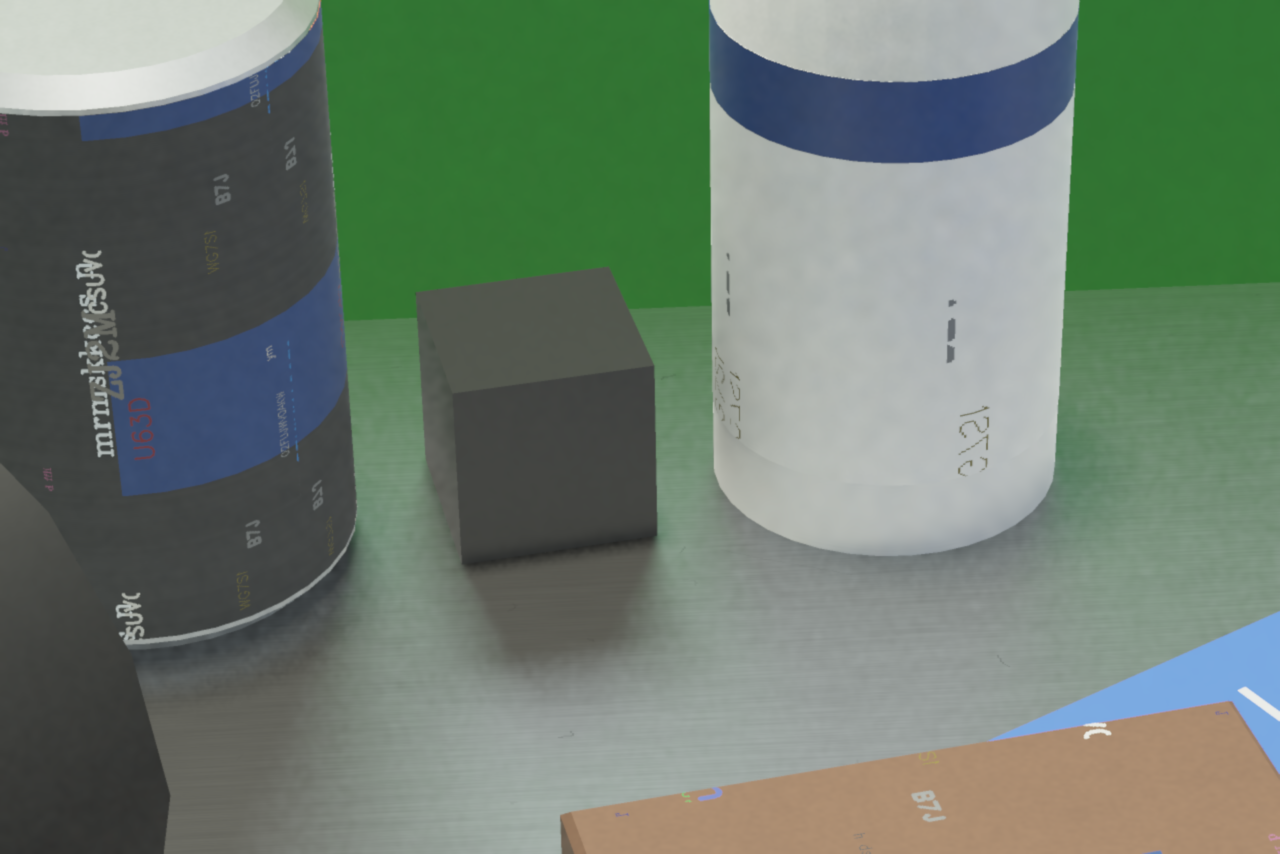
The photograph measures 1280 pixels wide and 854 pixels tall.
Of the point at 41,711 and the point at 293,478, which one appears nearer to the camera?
the point at 41,711

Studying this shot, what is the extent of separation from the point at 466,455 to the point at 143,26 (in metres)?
0.100

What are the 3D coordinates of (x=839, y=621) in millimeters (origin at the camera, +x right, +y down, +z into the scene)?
(34, 34, 622)

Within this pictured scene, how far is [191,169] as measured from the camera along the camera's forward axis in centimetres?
57.0

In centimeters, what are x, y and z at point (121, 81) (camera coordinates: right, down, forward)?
(-8.1, -5.4, 56.0)

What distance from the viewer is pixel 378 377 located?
693 mm

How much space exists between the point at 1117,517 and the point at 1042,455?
18mm

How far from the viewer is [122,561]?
604 millimetres

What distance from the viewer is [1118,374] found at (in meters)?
0.689

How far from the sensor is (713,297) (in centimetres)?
64.2

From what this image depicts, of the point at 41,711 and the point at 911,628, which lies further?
the point at 911,628

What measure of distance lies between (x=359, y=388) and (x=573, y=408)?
0.076 meters

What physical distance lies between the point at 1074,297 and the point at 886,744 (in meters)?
0.151

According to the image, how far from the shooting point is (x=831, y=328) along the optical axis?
61.6cm

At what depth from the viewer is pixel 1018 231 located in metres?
0.612

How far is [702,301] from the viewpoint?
3.395ft

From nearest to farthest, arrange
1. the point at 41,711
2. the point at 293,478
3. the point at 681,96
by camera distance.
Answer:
the point at 41,711 → the point at 293,478 → the point at 681,96

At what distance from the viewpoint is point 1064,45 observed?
603 millimetres

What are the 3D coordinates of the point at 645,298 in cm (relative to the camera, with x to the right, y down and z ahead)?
(0.2, -3.7, 103.3)

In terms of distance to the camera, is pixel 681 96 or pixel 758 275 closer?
pixel 758 275

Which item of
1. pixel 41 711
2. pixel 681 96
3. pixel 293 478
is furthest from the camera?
pixel 681 96

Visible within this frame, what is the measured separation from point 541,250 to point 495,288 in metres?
0.374

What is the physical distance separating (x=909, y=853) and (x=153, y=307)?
299 mm
